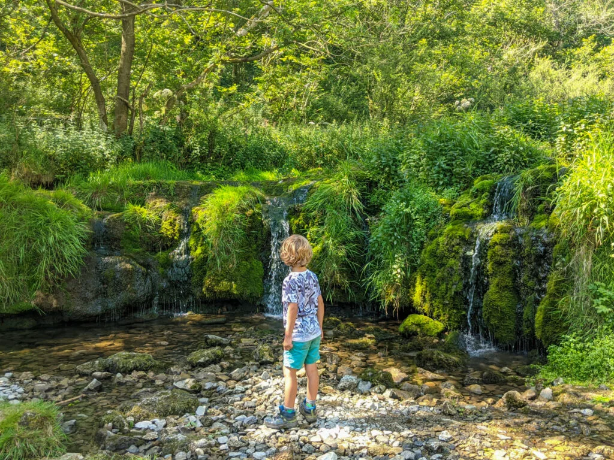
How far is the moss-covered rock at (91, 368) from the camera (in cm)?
604.3
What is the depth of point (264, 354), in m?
6.492
